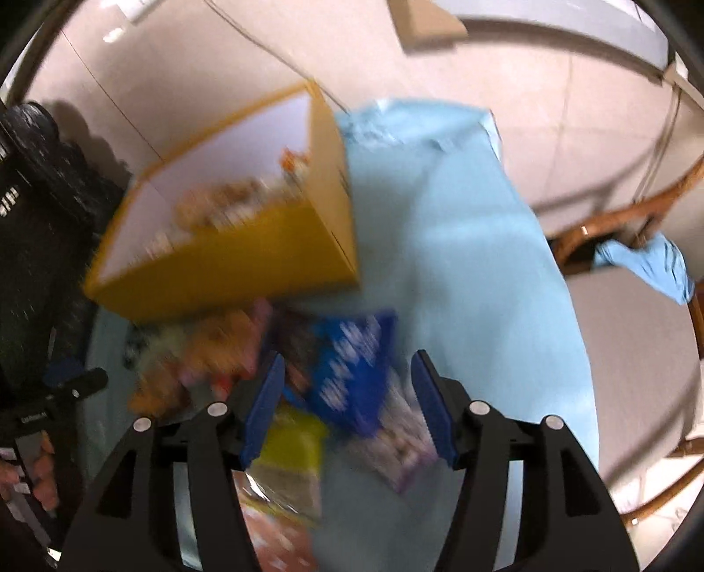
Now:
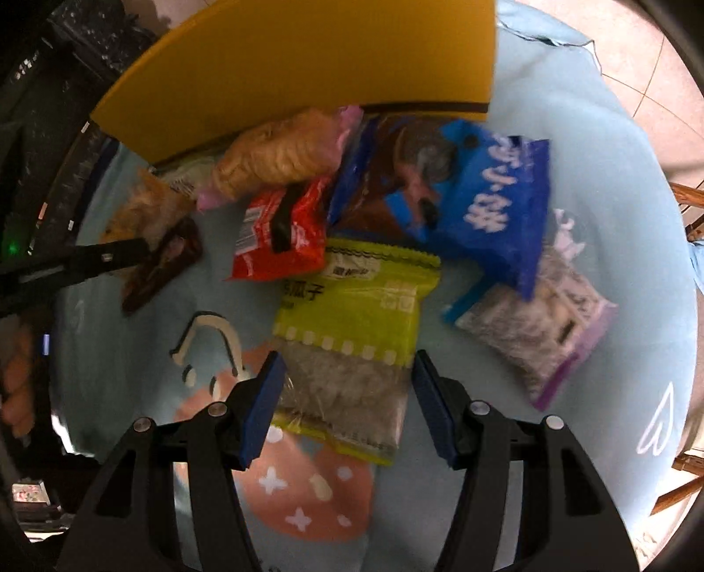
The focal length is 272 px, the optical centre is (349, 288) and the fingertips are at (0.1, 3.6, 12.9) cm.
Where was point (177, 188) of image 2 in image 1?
[166, 357]
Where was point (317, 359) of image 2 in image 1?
[270, 474]
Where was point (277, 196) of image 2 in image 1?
[228, 380]
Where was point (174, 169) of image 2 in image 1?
[157, 334]
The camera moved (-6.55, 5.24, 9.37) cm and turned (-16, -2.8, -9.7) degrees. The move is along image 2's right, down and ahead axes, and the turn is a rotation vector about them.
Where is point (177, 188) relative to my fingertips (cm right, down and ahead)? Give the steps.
Same point in image 1: (166, 357)
Lens distortion: too large to triangulate
Depth by eye ~ 19.3 cm
Right of the camera ~ -15.1 cm
Down from the camera ~ -8.9 cm
Offset = (right, down, depth) - fingertips = (-15.1, -8.9, 19.3) - (0.1, 3.6, 12.9) = (-15.2, -12.5, 6.4) cm
Would closing now pinch that exact spot? no
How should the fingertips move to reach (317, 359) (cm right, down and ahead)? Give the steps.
Same point in image 1: (270, 474)
Lens distortion: too large to triangulate
Depth by eye ~ 12.4 cm
Right of the camera = (x - centre x) * depth / focal length = (317 - 349) * 12.4 / 272 = -1.5 cm
Down from the camera = (y - centre y) * depth / focal length = (359 - 288) * 12.4 / 272 = 3.2 cm
Offset = (right, down, depth) - fingertips = (-1.5, 3.2, 12.4) - (0.1, 3.6, 12.9) = (-1.6, -0.4, -0.5) cm
Would closing now pinch that exact spot? yes
